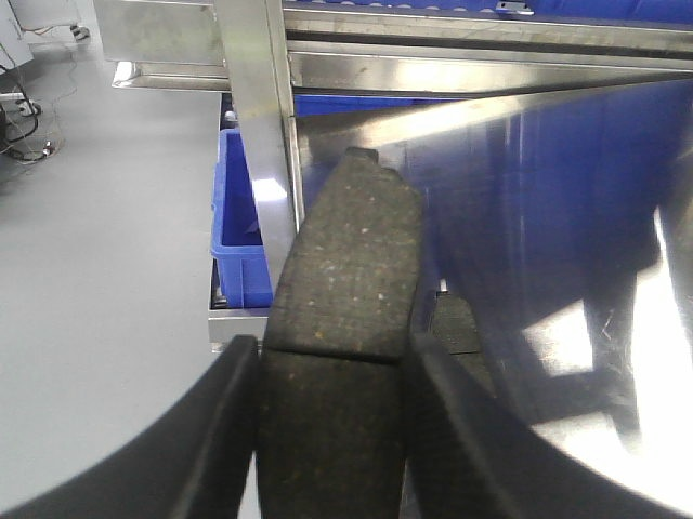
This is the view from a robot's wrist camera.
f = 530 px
| distance between the smaller blue crate at (x=240, y=231) and point (x=90, y=101) | 1.485 m |
| distance between point (x=489, y=430) and point (x=49, y=51) | 2.833 m |
| distance between point (x=489, y=341) and point (x=264, y=265) | 0.545 m |
| distance between point (x=39, y=470) and point (x=352, y=202) | 1.252 m |
| depth of the smaller blue crate at (x=240, y=231) | 0.988 m |
| point (x=90, y=101) vs point (x=489, y=341) farther | point (x=90, y=101) |
| distance from camera to point (x=352, y=202) | 0.136 m |
